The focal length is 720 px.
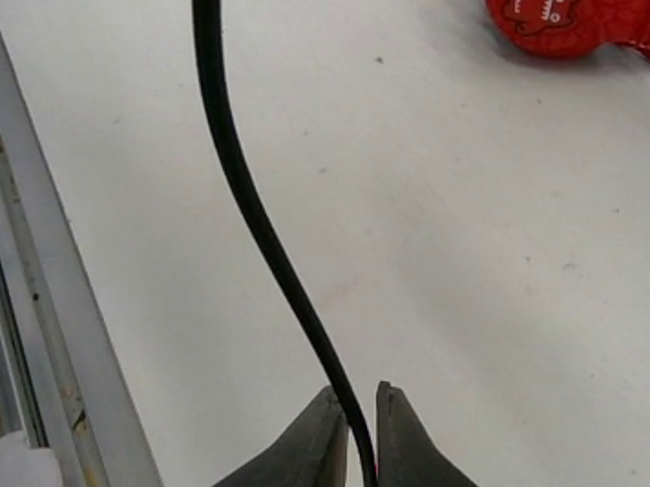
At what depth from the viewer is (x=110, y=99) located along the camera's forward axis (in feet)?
1.567

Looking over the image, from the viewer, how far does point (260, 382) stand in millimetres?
311

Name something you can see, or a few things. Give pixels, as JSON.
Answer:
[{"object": "thin black cable", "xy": [234, 170]}]

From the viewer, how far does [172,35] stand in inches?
20.47

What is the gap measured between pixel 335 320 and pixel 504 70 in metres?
0.207

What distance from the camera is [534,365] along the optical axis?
294 mm

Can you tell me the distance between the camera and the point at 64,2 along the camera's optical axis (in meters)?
0.573

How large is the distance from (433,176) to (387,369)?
0.408 feet

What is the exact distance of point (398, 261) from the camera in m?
0.346

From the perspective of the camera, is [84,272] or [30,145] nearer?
[84,272]

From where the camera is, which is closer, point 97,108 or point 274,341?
point 274,341

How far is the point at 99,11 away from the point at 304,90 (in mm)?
197

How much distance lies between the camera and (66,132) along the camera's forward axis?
460 millimetres

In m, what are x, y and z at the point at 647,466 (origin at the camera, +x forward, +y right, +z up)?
(0.255, 0.123, -0.085)

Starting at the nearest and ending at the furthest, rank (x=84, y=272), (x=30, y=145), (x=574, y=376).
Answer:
(x=574, y=376)
(x=84, y=272)
(x=30, y=145)

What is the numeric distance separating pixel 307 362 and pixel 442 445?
0.238 feet

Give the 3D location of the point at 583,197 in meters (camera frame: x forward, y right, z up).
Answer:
(0.358, 0.131, 0.023)

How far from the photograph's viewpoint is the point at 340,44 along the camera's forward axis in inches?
19.00
